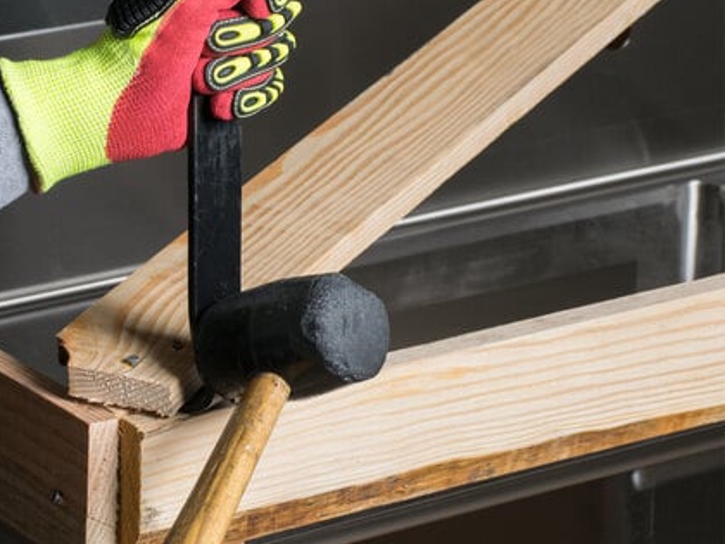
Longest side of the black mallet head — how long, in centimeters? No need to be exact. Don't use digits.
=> Eleven centimetres
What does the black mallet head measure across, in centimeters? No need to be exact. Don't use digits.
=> Six centimetres
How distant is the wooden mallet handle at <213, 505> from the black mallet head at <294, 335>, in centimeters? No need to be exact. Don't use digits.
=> Eleven centimetres
